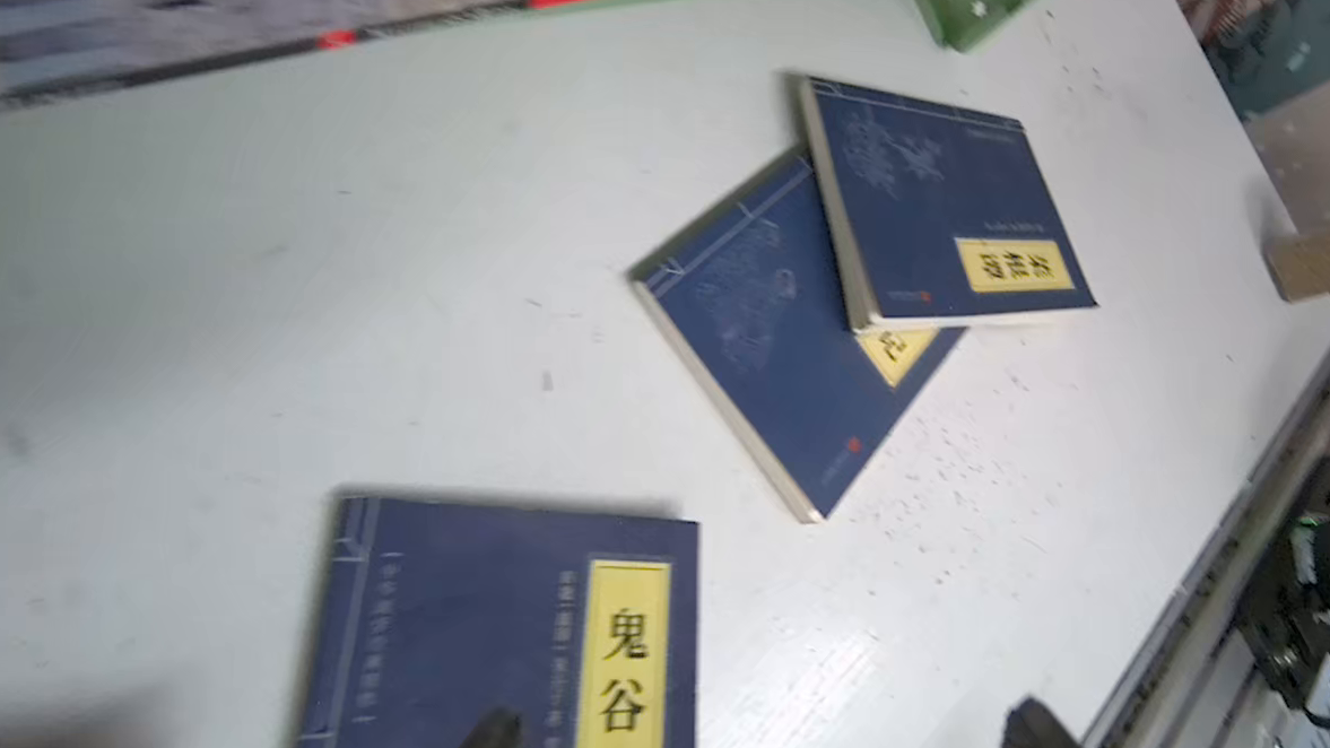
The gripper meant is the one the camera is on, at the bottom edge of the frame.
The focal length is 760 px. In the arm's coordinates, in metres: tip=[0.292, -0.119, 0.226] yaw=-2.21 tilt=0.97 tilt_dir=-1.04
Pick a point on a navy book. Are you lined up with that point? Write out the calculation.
Navy book: pixel (530, 611)
Where the gripper would land if lowered straight down: (466, 674)
Offset right in the picture: about 0.018 m
Offset up in the picture: about 0.019 m
Picture right, in the arm's axes = (cos(yaw), sin(yaw)) = (cos(-2.21), sin(-2.21)) = (-0.597, -0.803)
Picture up, in the arm's axes = (-sin(yaw), cos(yaw)) = (0.803, -0.597)
Move = offset right * picture right + offset up * picture up = 0.018 * (-0.597, -0.803) + 0.019 * (0.803, -0.597) = (0.005, -0.026) m
New position = tip + move = (0.292, -0.119) + (0.005, -0.026) = (0.297, -0.145) m
Length of the move = sqrt(0.005^2 + (-0.026)^2) = 0.026 m
Lined up (within 0.02 m)? 0.026 >= 0.02, so no
